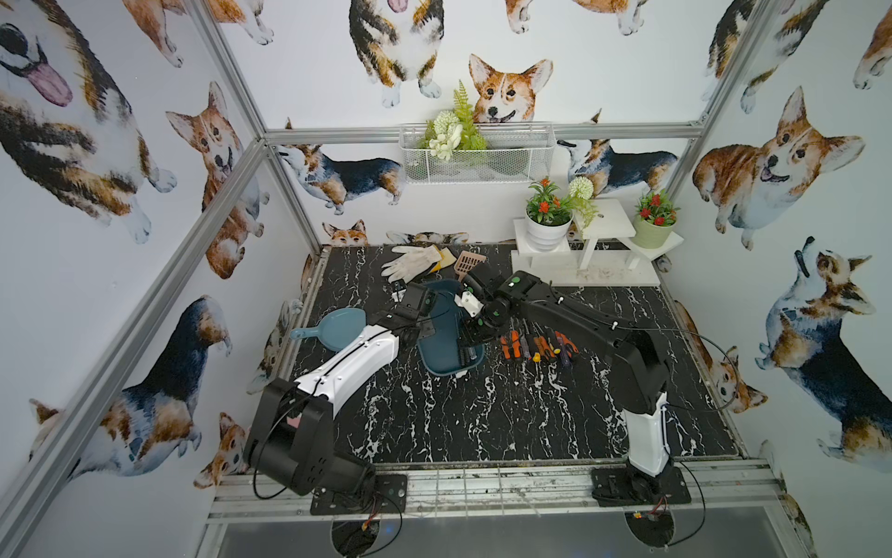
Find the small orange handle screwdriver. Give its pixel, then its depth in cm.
(545, 343), 96.7 cm
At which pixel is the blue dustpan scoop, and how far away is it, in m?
(332, 329), 1.029 m
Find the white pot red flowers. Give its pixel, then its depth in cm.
(548, 216), 88.9 cm
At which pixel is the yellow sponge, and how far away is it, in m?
(447, 257), 1.191 m
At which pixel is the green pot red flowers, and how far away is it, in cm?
(653, 222), 93.8 cm
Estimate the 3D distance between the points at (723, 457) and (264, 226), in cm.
129.0
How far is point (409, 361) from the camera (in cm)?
96.0
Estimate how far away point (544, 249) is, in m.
0.996
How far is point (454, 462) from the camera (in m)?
0.801
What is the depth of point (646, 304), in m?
1.077
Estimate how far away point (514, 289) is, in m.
0.634
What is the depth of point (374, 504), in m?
0.736
